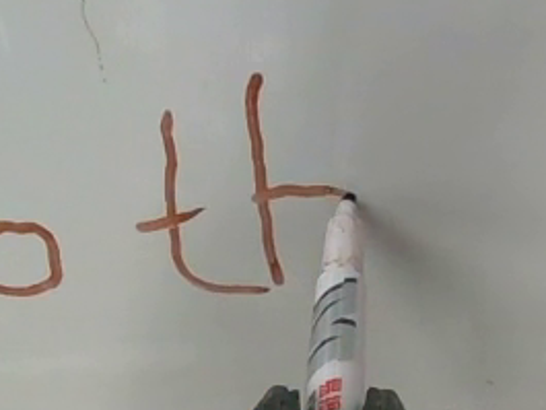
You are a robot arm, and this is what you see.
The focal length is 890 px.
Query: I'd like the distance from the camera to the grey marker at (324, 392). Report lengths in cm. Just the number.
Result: 13.6
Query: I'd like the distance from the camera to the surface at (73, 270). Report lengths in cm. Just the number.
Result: 22.4
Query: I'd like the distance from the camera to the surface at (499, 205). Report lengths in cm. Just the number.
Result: 19.8
